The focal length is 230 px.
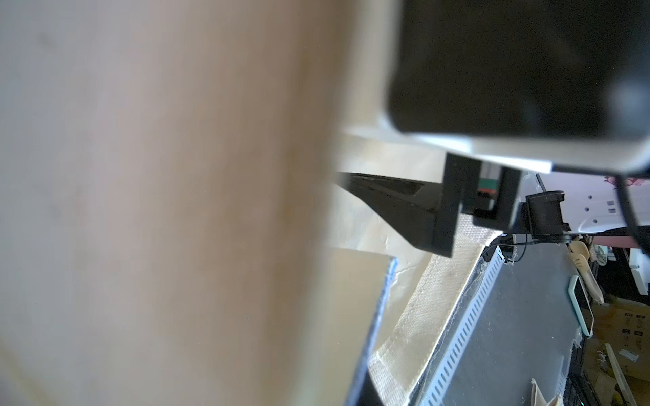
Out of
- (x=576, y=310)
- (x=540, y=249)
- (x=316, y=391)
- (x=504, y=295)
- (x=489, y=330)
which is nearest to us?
(x=316, y=391)

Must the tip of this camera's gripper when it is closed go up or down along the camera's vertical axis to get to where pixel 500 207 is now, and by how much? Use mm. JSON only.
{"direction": "up", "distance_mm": 45}

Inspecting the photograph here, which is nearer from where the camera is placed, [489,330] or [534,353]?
[489,330]

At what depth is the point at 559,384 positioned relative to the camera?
0.55 m

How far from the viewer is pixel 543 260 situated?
0.61m

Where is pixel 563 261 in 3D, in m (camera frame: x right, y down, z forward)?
(0.699, 0.182, 0.666)

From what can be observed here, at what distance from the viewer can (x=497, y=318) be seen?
18.49 inches

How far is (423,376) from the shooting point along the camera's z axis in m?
0.35

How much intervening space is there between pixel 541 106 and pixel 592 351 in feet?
3.40

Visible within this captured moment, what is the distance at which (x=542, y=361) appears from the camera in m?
0.53

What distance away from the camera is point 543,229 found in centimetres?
41.9

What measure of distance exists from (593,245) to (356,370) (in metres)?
1.06

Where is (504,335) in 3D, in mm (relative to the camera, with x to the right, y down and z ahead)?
(375, 276, 475)

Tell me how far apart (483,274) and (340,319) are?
1.670 ft

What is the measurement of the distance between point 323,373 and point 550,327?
80.8cm

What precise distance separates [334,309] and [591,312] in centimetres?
105.5

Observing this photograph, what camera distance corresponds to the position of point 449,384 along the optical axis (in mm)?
377

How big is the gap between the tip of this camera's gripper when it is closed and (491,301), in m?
0.53

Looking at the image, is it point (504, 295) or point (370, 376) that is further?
point (504, 295)

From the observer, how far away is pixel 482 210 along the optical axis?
0.327ft

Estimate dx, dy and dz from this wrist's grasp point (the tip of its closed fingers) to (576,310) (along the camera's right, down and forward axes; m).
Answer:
(0.725, 0.263, 0.561)

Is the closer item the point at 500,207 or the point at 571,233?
the point at 500,207

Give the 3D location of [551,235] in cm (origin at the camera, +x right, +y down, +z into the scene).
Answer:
(41.3, 6.9, 41.4)

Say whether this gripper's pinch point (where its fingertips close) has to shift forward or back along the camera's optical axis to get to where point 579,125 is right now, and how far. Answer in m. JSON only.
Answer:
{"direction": "back", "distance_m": 0.065}

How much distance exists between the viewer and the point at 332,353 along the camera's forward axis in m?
0.07

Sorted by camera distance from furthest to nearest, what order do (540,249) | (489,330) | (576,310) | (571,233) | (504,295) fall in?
(576,310) → (540,249) → (504,295) → (489,330) → (571,233)

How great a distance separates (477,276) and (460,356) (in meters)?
0.14
